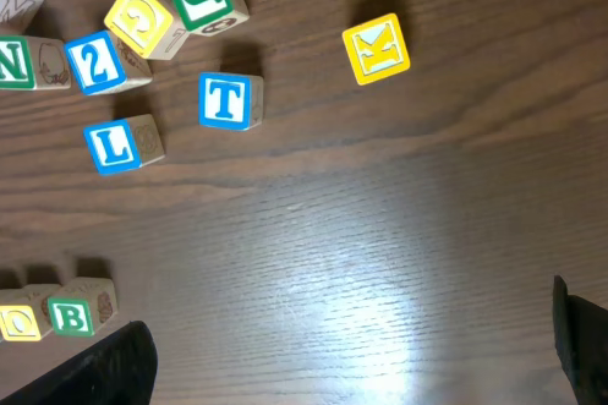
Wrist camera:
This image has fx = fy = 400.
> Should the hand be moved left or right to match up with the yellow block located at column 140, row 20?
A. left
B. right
A. left
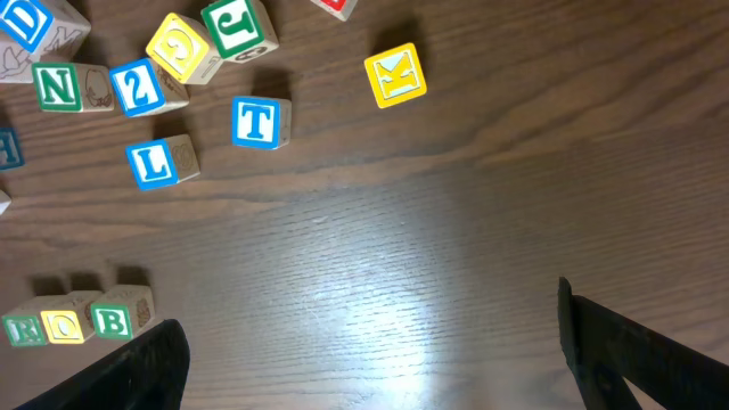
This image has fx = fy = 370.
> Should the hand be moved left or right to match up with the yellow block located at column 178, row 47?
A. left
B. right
A. left
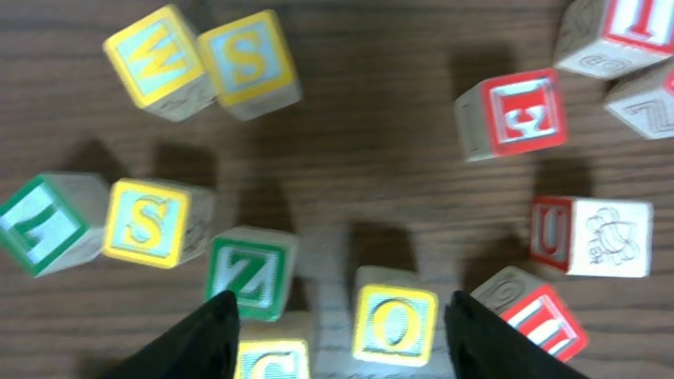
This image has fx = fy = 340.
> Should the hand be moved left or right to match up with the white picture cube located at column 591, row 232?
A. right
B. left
A. right
